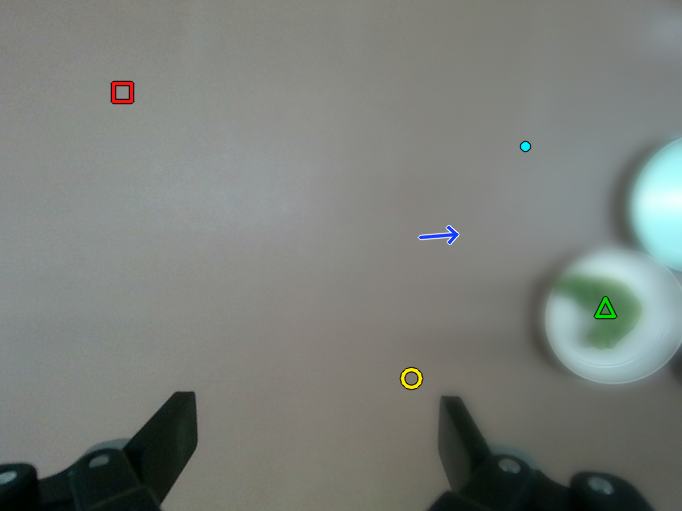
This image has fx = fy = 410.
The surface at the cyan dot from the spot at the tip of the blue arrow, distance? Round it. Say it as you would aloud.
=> Sixteen centimetres.
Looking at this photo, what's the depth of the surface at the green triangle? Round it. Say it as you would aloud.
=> Fifty-nine centimetres.
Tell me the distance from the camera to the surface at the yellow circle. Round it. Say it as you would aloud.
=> Sixty-five centimetres.
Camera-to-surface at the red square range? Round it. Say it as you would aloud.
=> Sixty-five centimetres.
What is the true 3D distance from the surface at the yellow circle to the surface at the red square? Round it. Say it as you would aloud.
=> Sixty-four centimetres.
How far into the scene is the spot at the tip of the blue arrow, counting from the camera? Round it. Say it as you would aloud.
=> Sixty-three centimetres.
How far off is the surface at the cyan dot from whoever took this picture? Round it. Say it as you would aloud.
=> Sixty-one centimetres.
